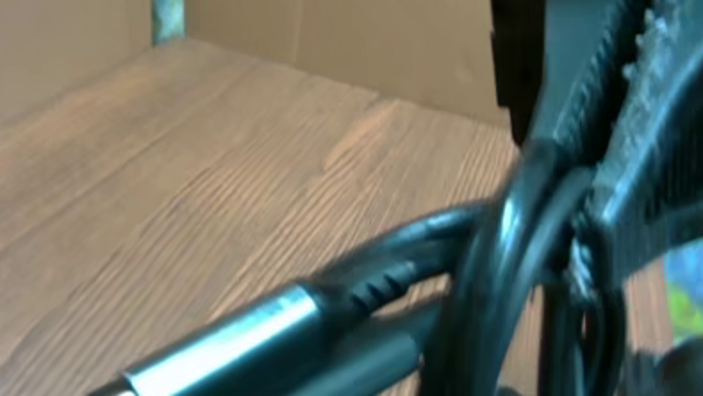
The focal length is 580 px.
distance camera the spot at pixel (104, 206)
Its depth is about 62.3 cm.

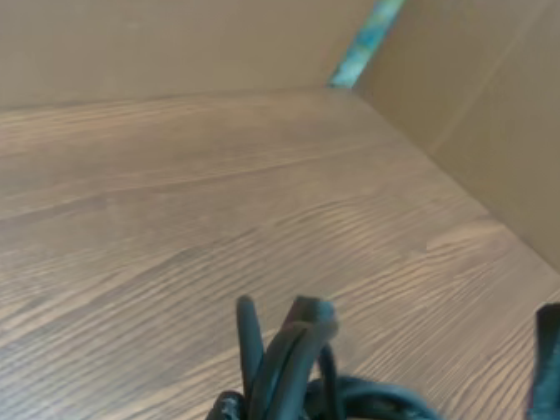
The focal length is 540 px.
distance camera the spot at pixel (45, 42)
Its depth is about 59.1 cm.

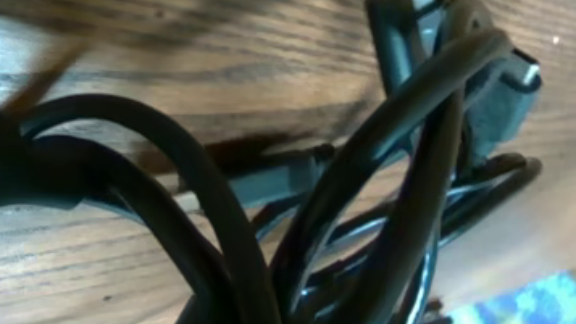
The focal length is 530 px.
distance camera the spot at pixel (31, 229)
Its depth is about 10.8 cm.

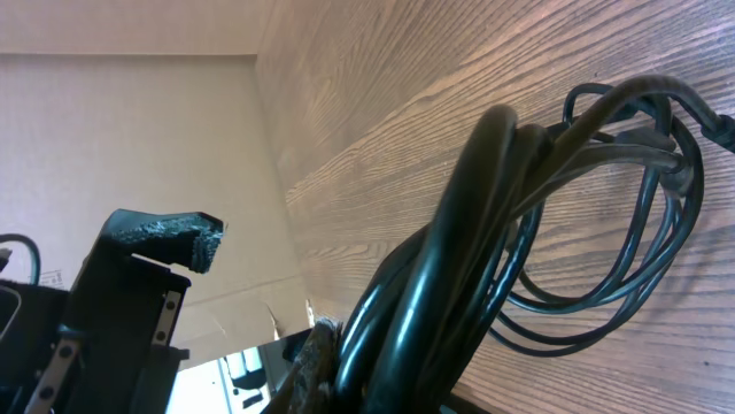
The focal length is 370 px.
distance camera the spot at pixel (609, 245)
Its depth is about 26.2 cm.

